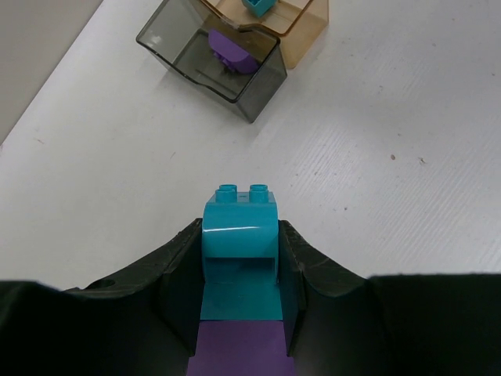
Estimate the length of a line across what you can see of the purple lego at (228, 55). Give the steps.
Actual size ~ 2.4 cm
Endpoints: (222, 62), (237, 45)
Size in the image = sqrt((237 - 222)**2 + (62 - 45)**2) = 23 px
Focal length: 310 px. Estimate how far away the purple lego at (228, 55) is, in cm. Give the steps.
Distance = focal length * actual size / size in the image = 310 * 2.4 / 23 = 32.3 cm
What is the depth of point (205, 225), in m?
0.13
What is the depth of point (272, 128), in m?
0.35
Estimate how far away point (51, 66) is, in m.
0.47
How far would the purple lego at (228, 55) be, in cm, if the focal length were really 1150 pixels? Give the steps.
Distance = focal length * actual size / size in the image = 1150 * 2.4 / 23 = 120.0 cm
